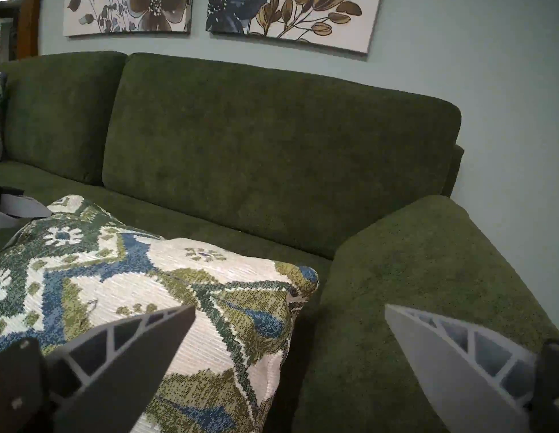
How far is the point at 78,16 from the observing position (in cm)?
115.9

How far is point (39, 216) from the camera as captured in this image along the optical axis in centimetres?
31.9

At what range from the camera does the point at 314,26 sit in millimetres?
904

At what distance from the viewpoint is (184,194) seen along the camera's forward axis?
78.2cm

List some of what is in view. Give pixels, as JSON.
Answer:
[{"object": "pillow", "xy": [119, 278]}]

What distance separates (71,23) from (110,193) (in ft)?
3.641

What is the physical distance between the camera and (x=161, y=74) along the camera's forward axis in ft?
2.601

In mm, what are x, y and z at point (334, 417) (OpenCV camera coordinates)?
(53, 195, 243)

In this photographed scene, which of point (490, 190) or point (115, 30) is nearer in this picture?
point (490, 190)

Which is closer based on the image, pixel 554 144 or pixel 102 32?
pixel 554 144

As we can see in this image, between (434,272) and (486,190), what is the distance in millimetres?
865

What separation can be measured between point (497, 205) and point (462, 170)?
196mm

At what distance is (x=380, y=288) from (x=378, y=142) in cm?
41.0

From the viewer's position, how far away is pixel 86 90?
0.840m

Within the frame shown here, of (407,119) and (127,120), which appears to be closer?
(407,119)

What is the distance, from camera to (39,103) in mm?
890

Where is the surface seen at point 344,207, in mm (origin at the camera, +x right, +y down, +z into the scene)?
(154, -23, 662)

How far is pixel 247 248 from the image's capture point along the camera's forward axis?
0.689 m
